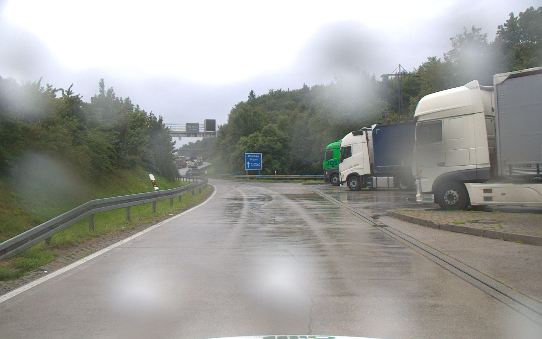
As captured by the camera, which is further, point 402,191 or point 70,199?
point 402,191

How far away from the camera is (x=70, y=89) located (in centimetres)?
1952

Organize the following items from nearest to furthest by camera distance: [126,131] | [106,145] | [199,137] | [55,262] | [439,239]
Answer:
[55,262]
[439,239]
[106,145]
[126,131]
[199,137]

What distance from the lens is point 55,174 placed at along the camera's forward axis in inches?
652

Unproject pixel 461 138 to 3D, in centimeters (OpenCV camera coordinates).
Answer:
(573, -84, 1407)

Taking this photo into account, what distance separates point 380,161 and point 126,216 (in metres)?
17.8

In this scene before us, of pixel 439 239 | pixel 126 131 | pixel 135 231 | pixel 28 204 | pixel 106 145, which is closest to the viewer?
pixel 439 239

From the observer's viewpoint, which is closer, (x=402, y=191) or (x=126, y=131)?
(x=126, y=131)

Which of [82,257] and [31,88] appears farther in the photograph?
[31,88]

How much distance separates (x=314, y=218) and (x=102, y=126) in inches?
463

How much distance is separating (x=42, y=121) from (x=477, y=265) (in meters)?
14.8

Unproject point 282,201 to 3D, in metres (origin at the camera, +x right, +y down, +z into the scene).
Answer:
(0.32, 1.56, 21.33)

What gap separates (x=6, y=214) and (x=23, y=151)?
3.21 metres

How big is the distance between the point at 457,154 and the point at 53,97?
46.5 ft

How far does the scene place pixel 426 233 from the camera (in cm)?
1062

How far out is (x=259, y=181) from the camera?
6129 centimetres

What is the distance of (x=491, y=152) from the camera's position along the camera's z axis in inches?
541

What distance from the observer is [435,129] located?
49.4ft

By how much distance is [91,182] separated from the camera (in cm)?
2006

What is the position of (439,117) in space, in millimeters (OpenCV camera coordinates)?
(5379, -1526, 14909)

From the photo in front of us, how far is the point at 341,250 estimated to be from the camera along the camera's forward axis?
864cm

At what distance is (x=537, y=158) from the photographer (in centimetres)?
1288

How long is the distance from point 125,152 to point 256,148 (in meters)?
43.7
